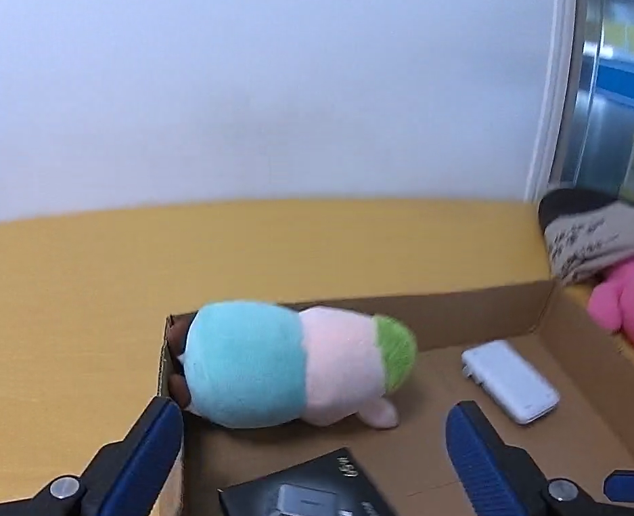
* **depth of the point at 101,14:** 60 centimeters
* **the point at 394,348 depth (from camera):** 32 centimeters
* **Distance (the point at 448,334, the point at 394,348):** 15 centimeters
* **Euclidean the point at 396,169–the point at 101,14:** 70 centimeters
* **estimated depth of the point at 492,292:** 43 centimeters
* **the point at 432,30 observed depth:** 76 centimeters
